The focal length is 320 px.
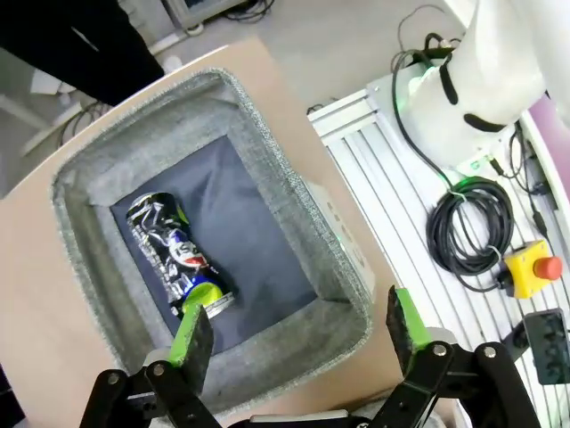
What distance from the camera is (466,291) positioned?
45.4cm

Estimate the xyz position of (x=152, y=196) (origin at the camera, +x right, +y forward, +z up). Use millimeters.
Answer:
(-126, 290, 21)

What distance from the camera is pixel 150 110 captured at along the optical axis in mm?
287

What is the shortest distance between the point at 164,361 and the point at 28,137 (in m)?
1.803

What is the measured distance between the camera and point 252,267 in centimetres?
32.8

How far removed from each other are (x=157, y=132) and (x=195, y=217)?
101mm

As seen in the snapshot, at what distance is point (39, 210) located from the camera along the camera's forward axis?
1.152 ft

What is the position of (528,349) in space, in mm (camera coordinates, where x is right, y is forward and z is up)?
(442, 432, -238)

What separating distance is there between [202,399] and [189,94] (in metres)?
0.308

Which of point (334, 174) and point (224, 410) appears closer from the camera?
point (224, 410)

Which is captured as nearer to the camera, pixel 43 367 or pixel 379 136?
pixel 43 367

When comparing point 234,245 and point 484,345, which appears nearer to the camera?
point 484,345

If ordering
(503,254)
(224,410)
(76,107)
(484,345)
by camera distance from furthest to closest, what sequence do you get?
(76,107) > (503,254) > (224,410) > (484,345)

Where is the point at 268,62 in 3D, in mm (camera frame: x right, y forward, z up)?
(-20, 363, 190)

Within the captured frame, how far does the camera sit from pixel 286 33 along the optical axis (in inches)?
52.95

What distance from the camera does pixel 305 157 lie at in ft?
1.139

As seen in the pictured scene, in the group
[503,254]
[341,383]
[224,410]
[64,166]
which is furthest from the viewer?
[503,254]

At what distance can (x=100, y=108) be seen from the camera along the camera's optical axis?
1.272 m

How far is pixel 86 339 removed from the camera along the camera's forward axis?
1.078 feet

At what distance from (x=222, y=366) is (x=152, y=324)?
0.087 m

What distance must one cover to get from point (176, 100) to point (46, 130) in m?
1.440

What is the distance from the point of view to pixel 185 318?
4.90 inches

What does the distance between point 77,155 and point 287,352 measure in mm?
290
